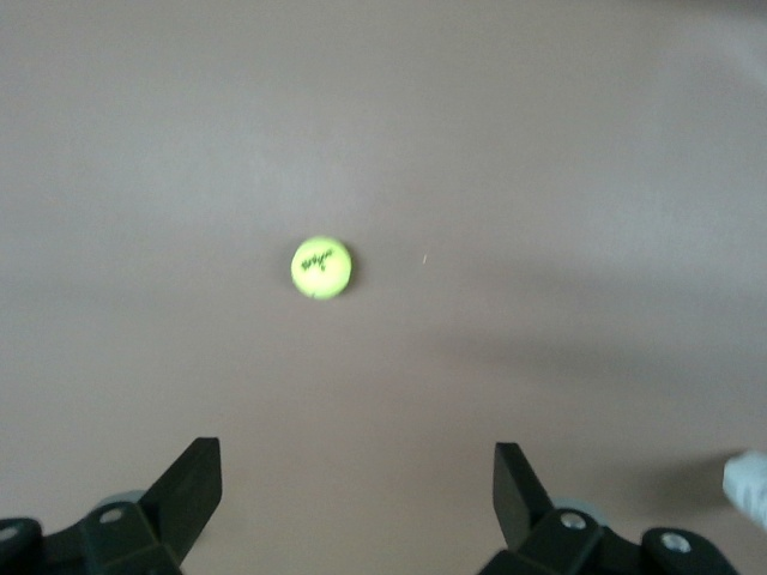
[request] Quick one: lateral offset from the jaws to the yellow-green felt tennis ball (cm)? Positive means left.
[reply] 6.4
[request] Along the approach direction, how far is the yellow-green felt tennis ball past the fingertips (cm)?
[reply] 36.0
